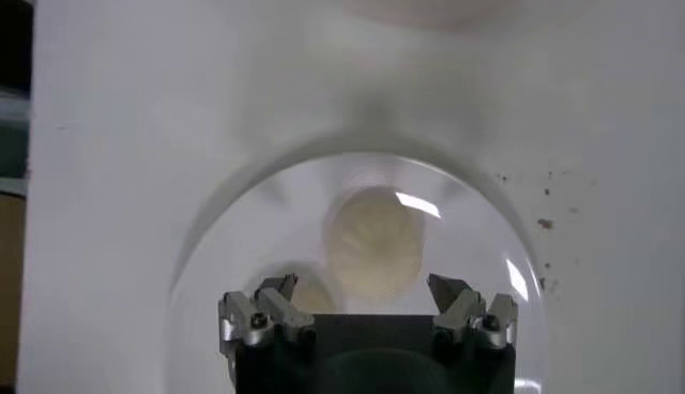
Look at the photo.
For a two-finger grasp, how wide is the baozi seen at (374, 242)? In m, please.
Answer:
0.083 m
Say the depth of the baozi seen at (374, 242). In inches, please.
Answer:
11.7 in
